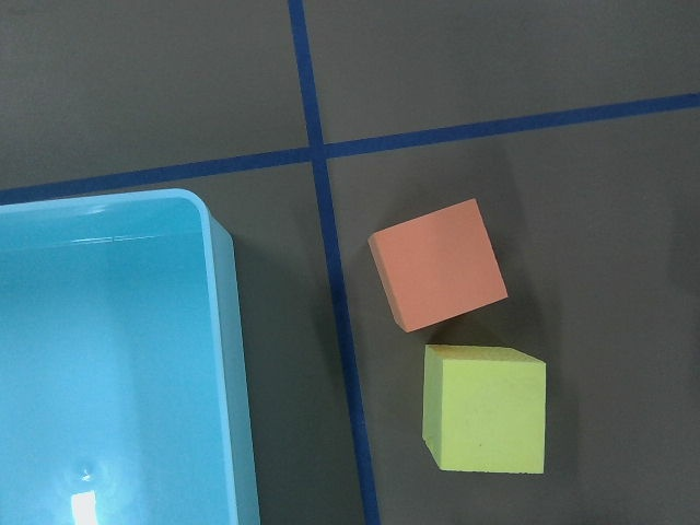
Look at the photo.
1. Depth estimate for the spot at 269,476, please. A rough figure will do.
35 centimeters
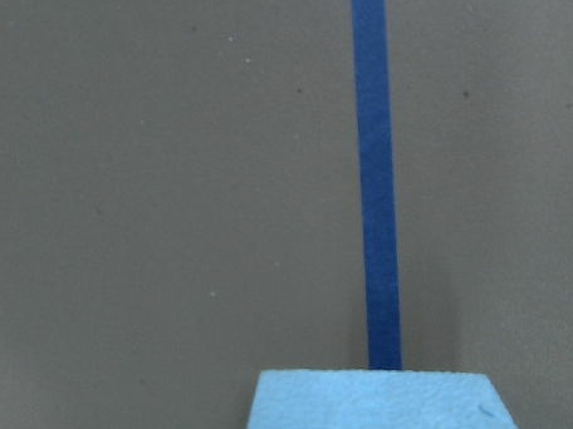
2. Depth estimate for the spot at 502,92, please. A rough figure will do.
17 centimeters
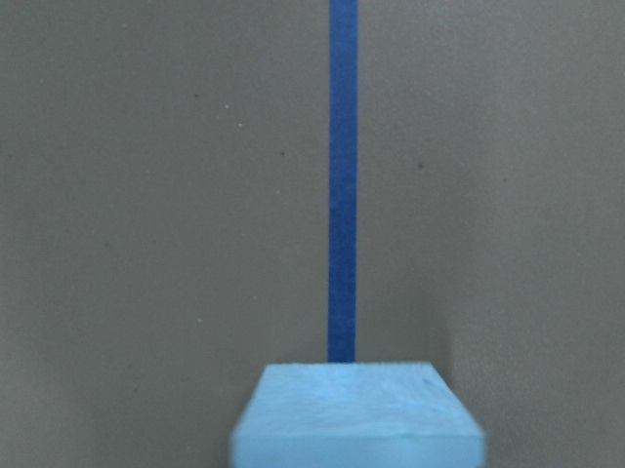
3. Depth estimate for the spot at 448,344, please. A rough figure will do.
16 centimeters
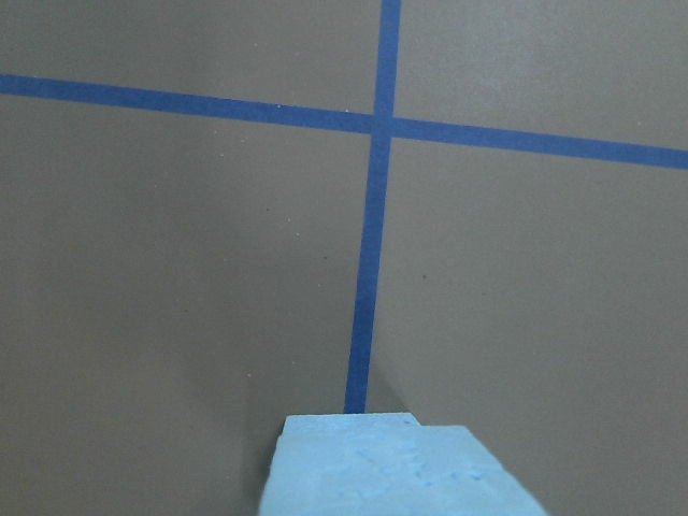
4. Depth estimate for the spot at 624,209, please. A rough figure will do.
25 centimeters
